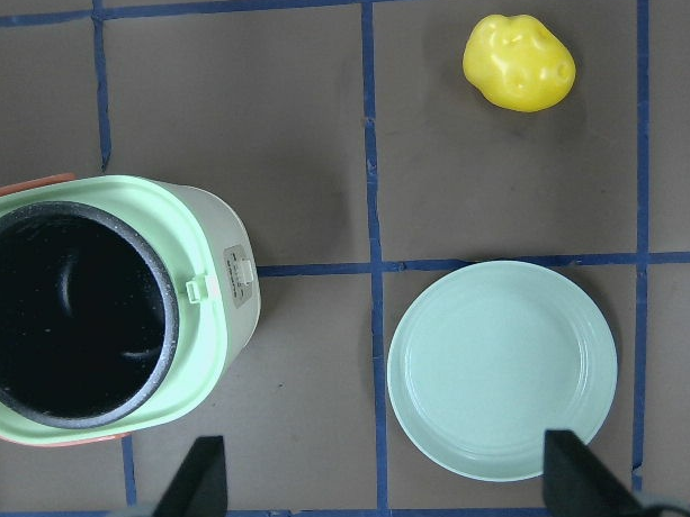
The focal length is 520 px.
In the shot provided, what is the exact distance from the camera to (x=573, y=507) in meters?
0.13

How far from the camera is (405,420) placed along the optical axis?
18.69 inches

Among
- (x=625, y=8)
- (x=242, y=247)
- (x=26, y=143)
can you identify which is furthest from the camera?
(x=26, y=143)

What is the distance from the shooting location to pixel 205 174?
479mm

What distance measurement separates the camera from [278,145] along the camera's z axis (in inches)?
18.61

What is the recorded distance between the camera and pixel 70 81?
476 millimetres

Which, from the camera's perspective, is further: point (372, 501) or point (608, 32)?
point (372, 501)

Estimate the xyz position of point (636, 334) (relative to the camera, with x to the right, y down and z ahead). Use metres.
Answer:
(0.266, 0.069, 0.474)

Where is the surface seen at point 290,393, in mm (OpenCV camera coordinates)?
(-51, 129, 497)

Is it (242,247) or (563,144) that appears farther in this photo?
(563,144)

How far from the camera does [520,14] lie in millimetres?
449

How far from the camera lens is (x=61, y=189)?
31.9 centimetres

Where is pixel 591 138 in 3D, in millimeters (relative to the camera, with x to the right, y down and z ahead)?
(218, -106, 458)

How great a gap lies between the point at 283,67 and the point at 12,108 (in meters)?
0.26

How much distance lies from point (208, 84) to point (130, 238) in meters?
0.23

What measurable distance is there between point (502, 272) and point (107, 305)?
13.28 inches

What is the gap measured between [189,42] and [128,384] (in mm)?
303

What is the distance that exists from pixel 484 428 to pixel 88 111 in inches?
18.47

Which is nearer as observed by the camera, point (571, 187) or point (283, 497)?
point (571, 187)

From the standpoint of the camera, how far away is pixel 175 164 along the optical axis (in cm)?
47.9

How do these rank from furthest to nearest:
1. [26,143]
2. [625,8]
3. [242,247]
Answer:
[26,143] → [625,8] → [242,247]

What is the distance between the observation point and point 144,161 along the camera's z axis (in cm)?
48.0

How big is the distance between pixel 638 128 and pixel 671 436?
0.28 metres
